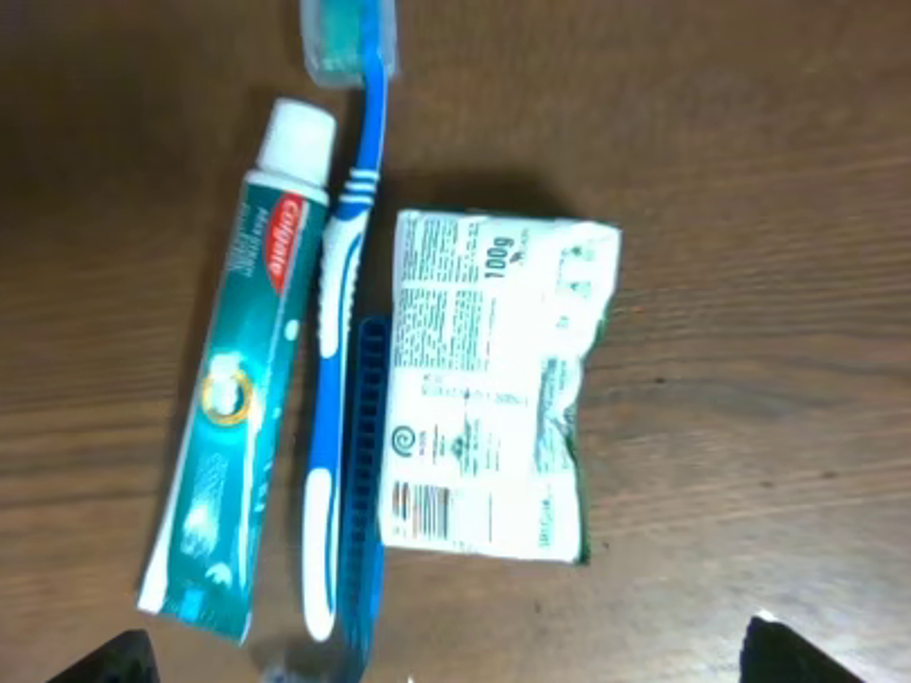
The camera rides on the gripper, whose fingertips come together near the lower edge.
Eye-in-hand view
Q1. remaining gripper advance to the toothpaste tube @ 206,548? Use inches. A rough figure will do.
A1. Close to 4in.

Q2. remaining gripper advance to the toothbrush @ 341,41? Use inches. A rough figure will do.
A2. Close to 6in.

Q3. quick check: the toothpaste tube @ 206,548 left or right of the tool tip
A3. Left, that's it.

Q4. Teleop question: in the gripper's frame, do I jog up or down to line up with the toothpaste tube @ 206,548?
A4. It's down in the gripper's frame.

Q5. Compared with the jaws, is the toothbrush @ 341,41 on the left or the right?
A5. Easy: left.

